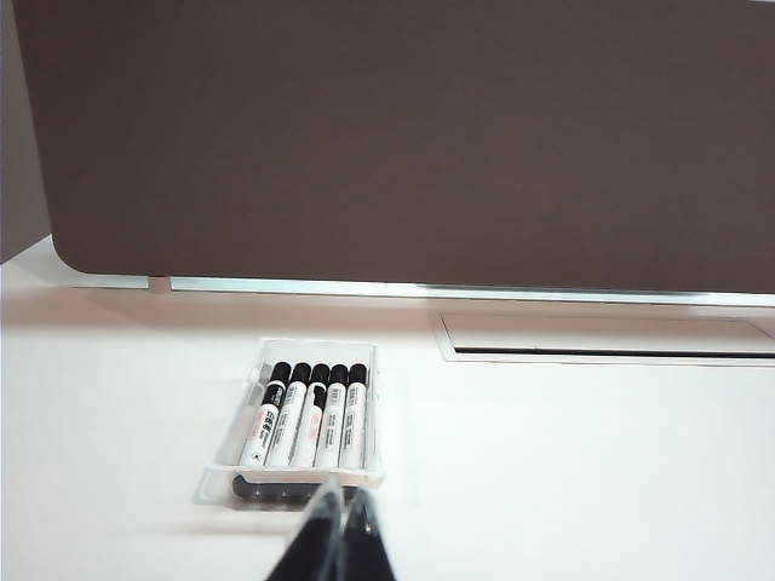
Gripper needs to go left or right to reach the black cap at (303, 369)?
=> left
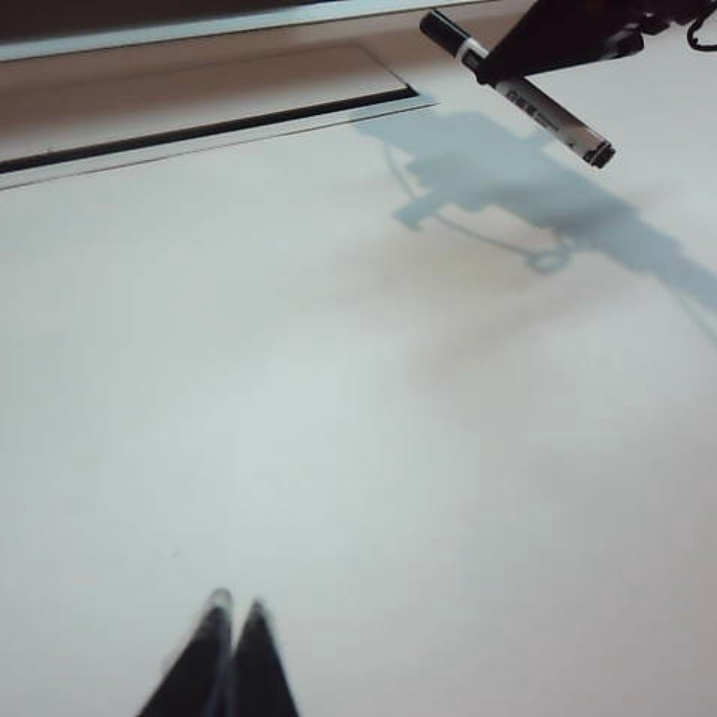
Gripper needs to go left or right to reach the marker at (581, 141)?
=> right
